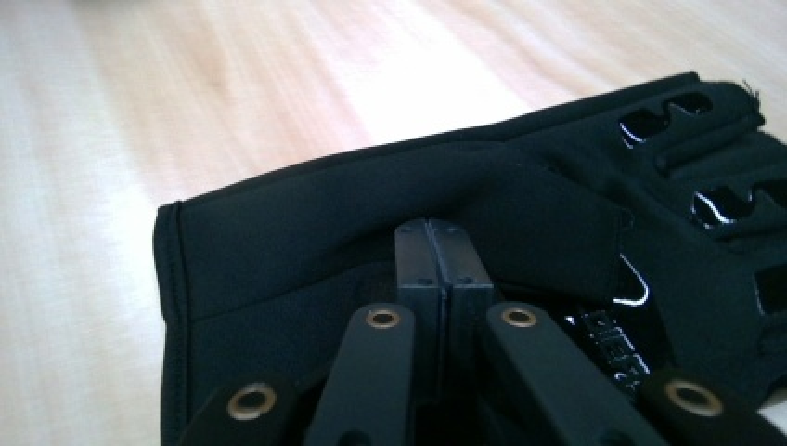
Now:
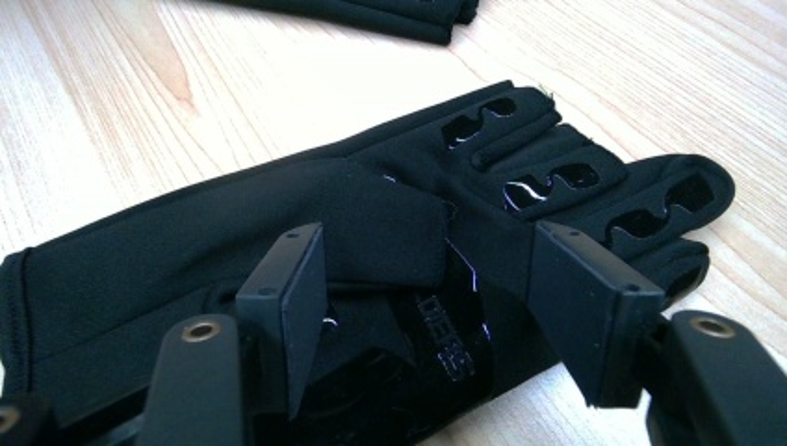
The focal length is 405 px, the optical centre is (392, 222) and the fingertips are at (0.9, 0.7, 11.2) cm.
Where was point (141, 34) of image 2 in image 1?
[177, 13]
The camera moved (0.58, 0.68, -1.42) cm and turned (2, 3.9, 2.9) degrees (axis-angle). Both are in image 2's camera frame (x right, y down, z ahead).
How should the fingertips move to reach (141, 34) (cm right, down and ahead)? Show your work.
In image 1: (177, 13)
Lens distortion: small
Corrected for the turn = (177, 13) rotated by (-2, -3.9, -2.9) degrees = (134, 35)
Shift in x = 134 - 141 = -7 px, too small to triangulate
Depth ≈ 18.4 cm
Right of the camera = (x - centre x) × depth / focal length = (141 - 392) × 18.4 / 405 = -11.4 cm
Down from the camera = (y - centre y) × depth / focal length = (34 - 222) × 18.4 / 405 = -8.5 cm
From the fingertips = (right, down, depth) - fingertips = (-11.4, -8.5, 18.4) - (0.9, 0.7, 11.2) = (-12.3, -9.2, 7.2) cm
If I closed now, would that point be between the fingertips? no
